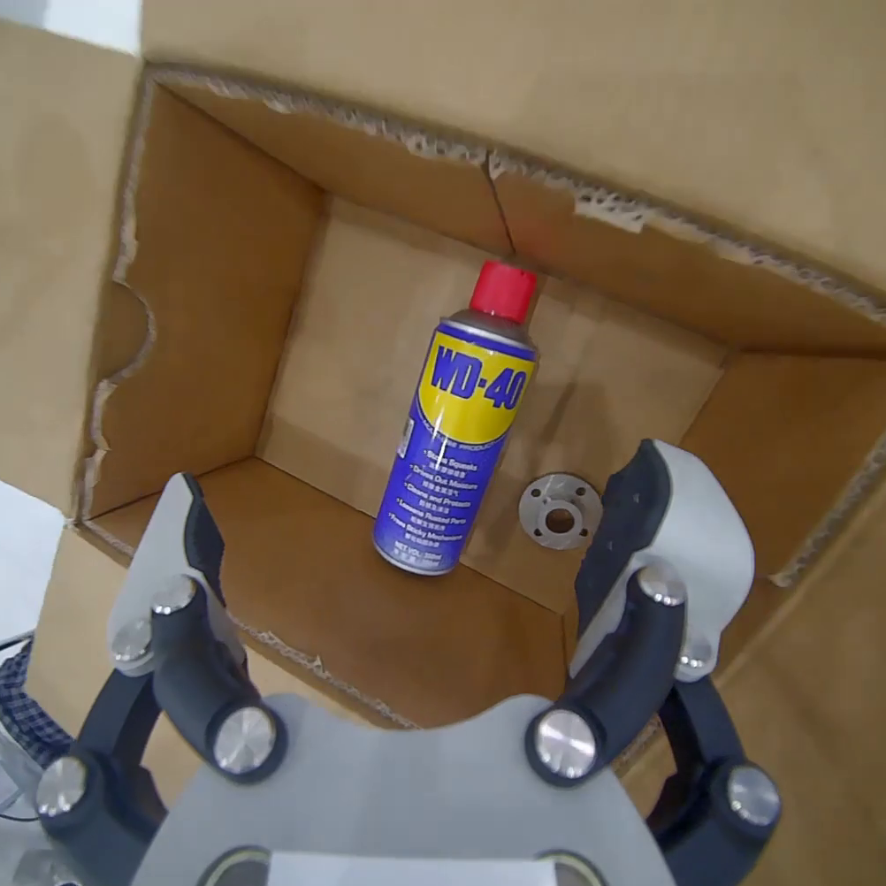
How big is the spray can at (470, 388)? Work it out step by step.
Actual size ≈ 19.7 cm
Edges: (408, 570), (512, 267)
Size in pixels = √((512 - 408)² + (570 - 267)²) = 320 px
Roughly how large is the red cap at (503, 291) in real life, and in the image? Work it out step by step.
Actual size ≈ 3.3 cm
Edges: (477, 282), (530, 300)
Size in pixels = √((530 - 477)² + (300 - 282)²) = 56 px
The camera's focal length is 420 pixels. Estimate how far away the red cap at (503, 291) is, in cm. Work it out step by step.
Depth = focal length × actual size / size in pixels = 420 × 3.3 / 56 = 24.8 cm
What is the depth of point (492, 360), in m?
0.231
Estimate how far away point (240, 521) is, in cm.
27.1
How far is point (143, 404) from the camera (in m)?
0.235
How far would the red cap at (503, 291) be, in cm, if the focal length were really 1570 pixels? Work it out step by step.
Depth = focal length × actual size / size in pixels = 1570 × 3.3 / 56 = 92.5 cm
